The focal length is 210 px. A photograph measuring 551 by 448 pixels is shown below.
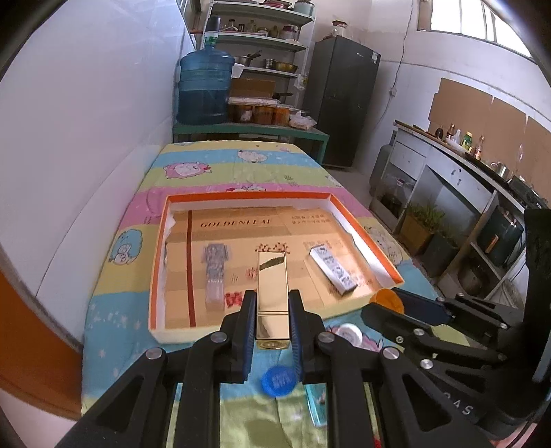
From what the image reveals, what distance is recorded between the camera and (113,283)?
0.644ft

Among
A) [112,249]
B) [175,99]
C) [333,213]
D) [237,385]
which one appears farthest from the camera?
[175,99]

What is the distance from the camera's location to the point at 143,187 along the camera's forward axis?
1.272 feet

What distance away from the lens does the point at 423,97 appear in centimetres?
134.7

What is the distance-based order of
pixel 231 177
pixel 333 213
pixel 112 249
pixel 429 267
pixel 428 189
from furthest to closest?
pixel 428 189, pixel 429 267, pixel 231 177, pixel 333 213, pixel 112 249

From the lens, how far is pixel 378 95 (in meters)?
1.83

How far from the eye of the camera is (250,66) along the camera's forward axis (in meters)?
1.71

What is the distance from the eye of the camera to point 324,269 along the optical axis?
0.27 metres

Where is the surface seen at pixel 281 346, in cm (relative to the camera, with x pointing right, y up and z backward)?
(0.3, -6.6, -10.3)

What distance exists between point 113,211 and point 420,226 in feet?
4.81

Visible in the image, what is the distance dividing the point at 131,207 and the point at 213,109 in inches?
30.67

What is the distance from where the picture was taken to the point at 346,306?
0.21m

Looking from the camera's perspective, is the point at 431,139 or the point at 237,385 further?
the point at 431,139

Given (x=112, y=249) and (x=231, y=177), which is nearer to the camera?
(x=112, y=249)

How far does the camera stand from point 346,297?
24.3cm

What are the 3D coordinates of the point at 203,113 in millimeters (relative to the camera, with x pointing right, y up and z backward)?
(-341, 538, -883)

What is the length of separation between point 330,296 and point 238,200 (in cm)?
21.1

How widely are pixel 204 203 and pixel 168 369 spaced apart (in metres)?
0.30

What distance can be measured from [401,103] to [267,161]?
1.97 meters

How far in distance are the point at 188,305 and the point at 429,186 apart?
5.090ft

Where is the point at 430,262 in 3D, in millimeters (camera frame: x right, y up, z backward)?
(985, -220, -1073)

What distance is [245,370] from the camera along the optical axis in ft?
0.21

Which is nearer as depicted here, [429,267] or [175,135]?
[175,135]
